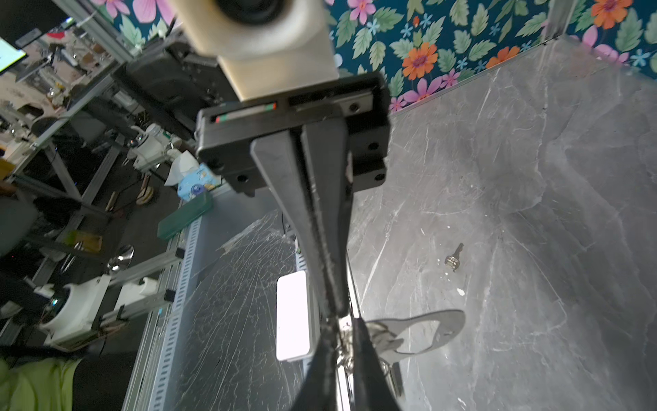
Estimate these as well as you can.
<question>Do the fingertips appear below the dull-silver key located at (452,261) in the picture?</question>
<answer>Yes</answer>
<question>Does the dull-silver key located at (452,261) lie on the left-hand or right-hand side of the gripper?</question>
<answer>Right</answer>
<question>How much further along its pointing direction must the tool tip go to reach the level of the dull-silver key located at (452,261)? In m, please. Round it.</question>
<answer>0.28 m</answer>
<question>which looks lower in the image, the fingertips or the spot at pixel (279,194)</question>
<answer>The fingertips</answer>
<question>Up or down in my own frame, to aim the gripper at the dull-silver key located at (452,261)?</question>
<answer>Down</answer>
